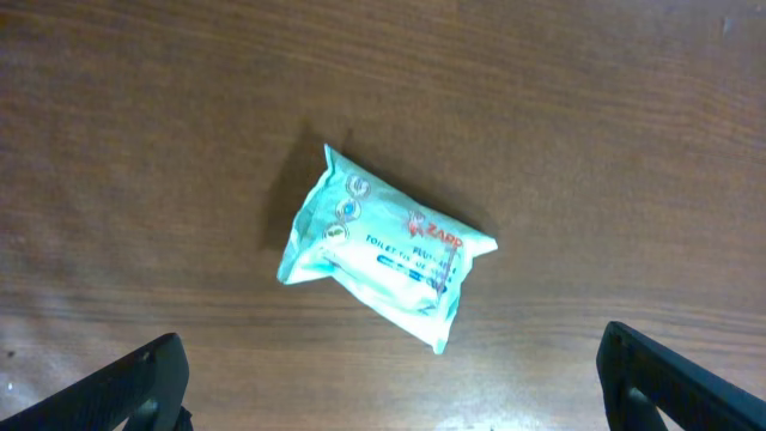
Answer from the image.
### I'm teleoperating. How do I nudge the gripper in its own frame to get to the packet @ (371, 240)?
0.006 m left; 0.036 m down; 0.120 m forward.

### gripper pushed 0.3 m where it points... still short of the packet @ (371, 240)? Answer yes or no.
No.

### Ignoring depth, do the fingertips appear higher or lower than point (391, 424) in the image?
Higher.

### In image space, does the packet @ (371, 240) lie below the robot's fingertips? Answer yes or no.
No.

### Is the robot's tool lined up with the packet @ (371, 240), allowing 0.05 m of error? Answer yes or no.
Yes.

